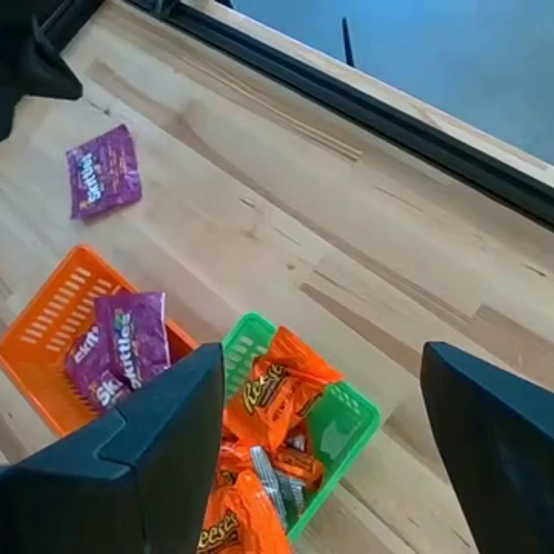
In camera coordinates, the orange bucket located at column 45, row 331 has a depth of 16.3 in.
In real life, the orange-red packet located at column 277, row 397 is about 3.0 in long.
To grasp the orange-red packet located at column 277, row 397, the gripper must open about 1.7 in.
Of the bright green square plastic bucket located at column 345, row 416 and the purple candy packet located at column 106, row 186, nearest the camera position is the bright green square plastic bucket.
